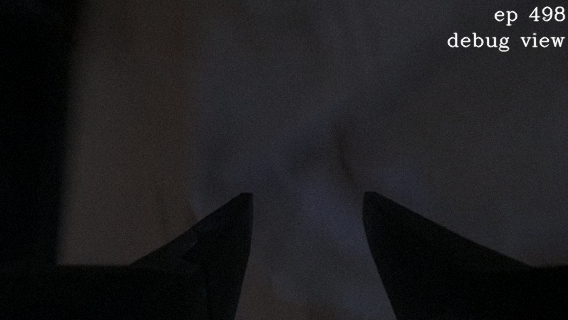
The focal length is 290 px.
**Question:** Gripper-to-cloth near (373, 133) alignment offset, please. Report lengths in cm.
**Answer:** Right: 4.8 cm, up: 0.6 cm

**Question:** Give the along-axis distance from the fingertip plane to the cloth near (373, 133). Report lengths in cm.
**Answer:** Roughly 8.6 cm

